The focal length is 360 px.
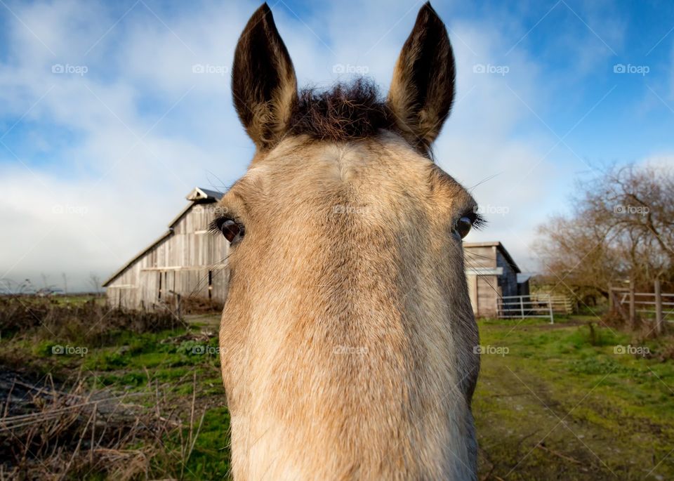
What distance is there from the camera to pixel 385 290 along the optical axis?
4.97ft

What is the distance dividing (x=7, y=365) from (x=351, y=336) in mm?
9782

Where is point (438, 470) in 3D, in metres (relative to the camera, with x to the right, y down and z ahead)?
(0.33, 0.75, 1.17)

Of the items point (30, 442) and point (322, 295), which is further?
point (30, 442)

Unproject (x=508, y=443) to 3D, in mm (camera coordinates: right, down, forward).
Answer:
(2861, 3382, 6035)

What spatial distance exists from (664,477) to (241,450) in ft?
20.3

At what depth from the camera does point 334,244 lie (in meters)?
1.65

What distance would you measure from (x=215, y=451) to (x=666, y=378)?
10968 millimetres

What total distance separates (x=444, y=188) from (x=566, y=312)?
37.2m

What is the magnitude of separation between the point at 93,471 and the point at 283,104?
15.5 feet

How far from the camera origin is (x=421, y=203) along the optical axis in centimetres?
207

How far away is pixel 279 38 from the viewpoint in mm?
2975

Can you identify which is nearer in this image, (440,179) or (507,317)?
(440,179)

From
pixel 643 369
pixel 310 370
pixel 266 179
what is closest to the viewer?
pixel 310 370

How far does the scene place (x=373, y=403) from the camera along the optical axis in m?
1.22

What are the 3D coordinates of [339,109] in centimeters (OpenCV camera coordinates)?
(2, -95, 262)

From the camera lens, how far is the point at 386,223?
5.80 feet

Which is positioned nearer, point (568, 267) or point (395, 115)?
point (395, 115)

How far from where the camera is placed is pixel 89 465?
427cm

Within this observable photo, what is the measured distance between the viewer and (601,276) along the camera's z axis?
86.4 ft

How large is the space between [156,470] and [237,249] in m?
3.89

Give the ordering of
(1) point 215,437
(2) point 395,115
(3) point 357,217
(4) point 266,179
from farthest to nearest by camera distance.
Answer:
1. (1) point 215,437
2. (2) point 395,115
3. (4) point 266,179
4. (3) point 357,217

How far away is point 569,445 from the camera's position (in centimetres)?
593
